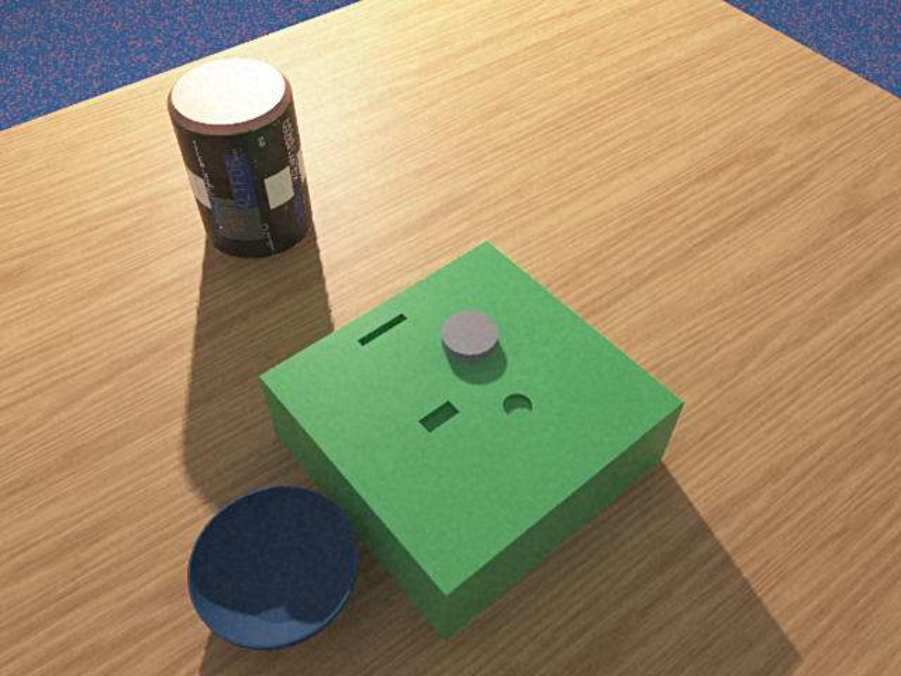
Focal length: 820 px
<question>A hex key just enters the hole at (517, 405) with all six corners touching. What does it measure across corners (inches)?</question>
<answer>0.6 inches.</answer>
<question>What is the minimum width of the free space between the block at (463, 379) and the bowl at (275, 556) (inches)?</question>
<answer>0.2 inches.</answer>
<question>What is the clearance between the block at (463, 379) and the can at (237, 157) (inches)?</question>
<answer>4.6 inches.</answer>
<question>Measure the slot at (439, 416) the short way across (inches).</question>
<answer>0.4 inches.</answer>
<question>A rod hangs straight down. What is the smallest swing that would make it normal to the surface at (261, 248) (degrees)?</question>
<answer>90°.</answer>
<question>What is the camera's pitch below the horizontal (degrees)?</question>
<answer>51°.</answer>
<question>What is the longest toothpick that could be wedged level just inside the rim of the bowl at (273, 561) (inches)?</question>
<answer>3.1 inches.</answer>
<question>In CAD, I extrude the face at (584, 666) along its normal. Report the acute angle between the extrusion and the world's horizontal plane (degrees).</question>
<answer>90°.</answer>
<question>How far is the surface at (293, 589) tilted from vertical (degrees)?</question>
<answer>90°.</answer>
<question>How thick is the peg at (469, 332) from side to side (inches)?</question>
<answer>1.2 inches.</answer>
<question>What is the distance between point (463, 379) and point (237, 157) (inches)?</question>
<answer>7.6 inches.</answer>
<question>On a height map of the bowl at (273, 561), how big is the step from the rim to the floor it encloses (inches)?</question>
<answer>1.1 inches.</answer>
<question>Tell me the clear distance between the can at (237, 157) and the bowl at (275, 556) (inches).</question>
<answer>7.4 inches.</answer>
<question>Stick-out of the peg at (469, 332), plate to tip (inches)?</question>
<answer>0.3 inches.</answer>
